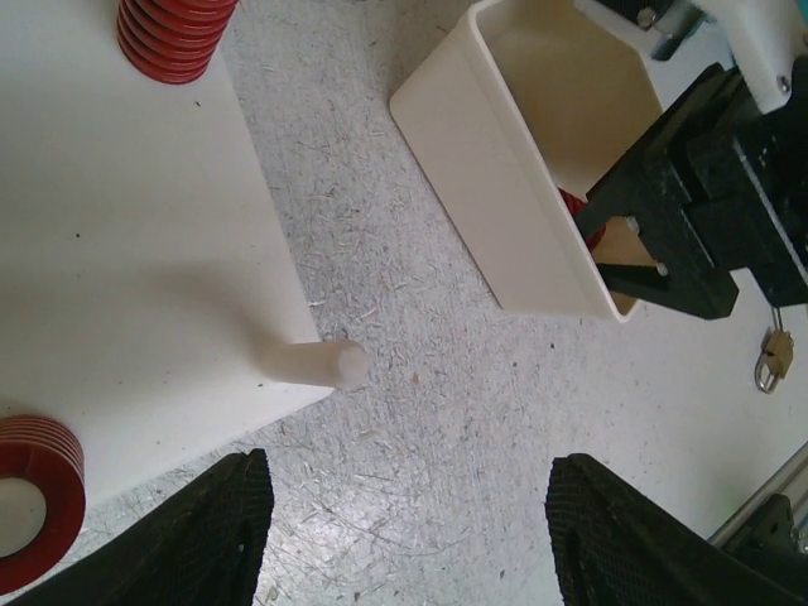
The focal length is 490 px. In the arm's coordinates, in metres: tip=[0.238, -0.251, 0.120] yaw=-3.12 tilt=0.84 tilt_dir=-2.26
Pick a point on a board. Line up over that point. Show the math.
Board: pixel (126, 227)
Where the gripper would land: (254, 438)
Offset right in the picture ~ -0.045 m
Offset up in the picture ~ 0.070 m
Picture right, in the arm's axes = (cos(yaw), sin(yaw)) = (cos(-3.12), sin(-3.12)) = (-1.000, -0.022)
Picture up, in the arm's axes = (-sin(yaw), cos(yaw)) = (0.022, -1.000)
Move = offset right * picture right + offset up * picture up = -0.045 * (-1.000, -0.022) + 0.070 * (0.022, -1.000) = (0.047, -0.069) m
Goal = tip + move = (0.238, -0.251) + (0.047, -0.069) = (0.285, -0.320) m
Length of the move = sqrt(0.047**2 + (-0.069)**2) = 0.083 m
Lined up to begin with (within 0.02 m)? 0.083 >= 0.02, so no
